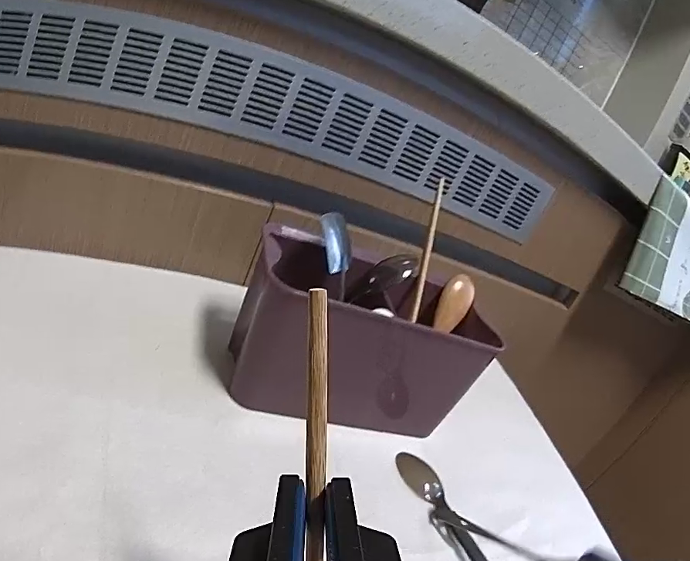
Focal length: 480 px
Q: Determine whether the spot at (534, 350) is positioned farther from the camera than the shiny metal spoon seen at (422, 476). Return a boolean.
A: True
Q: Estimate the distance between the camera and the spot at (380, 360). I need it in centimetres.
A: Around 32.2 cm
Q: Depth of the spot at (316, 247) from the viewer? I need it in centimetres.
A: Around 35.3 cm
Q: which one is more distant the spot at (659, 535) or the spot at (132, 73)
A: The spot at (659, 535)
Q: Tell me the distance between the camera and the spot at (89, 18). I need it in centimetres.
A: Around 29.6 cm
